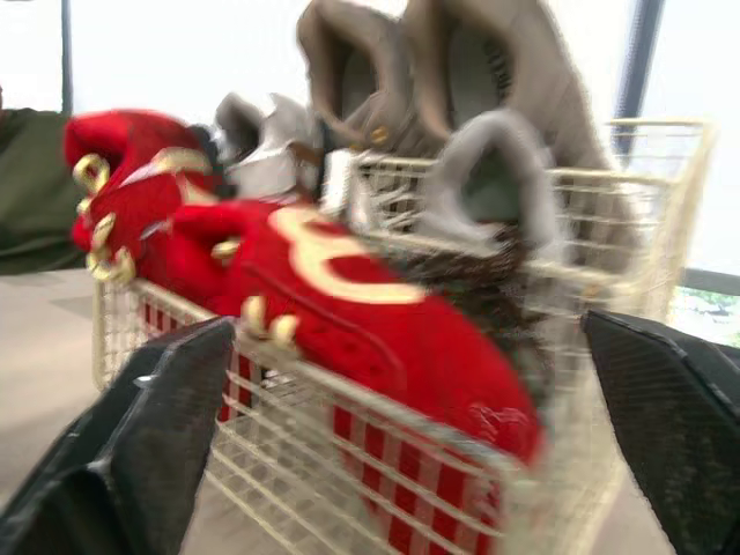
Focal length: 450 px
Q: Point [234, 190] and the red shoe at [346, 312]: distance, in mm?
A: approximately 139 millimeters
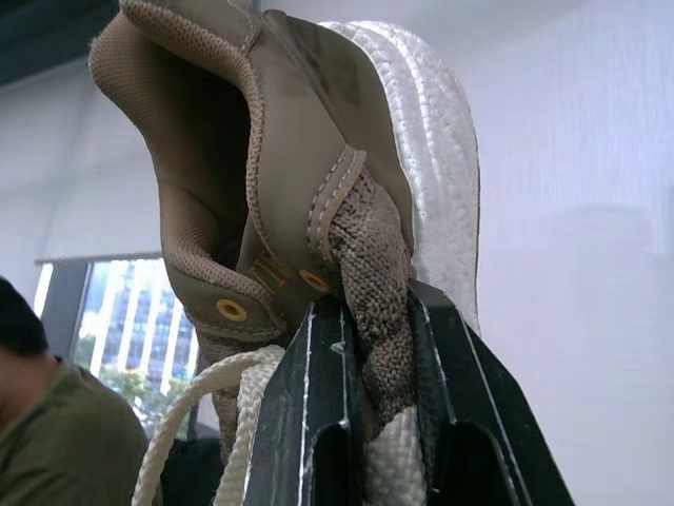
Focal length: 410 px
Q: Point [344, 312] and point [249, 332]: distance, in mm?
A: approximately 34 millimeters
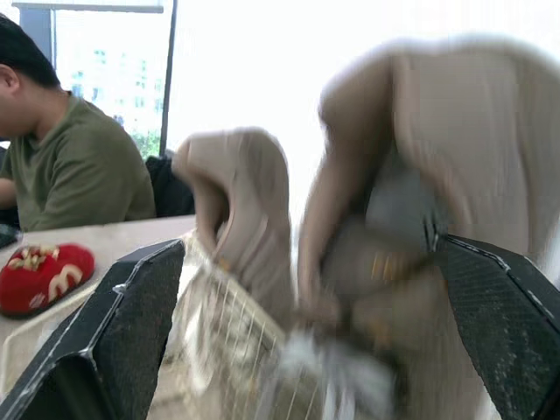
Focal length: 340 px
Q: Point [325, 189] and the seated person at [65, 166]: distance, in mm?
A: approximately 825 millimeters
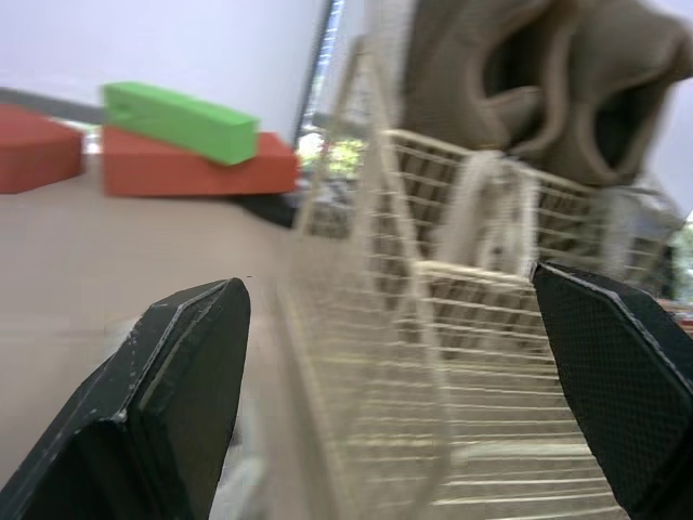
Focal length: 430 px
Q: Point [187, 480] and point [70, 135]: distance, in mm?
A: approximately 450 millimeters
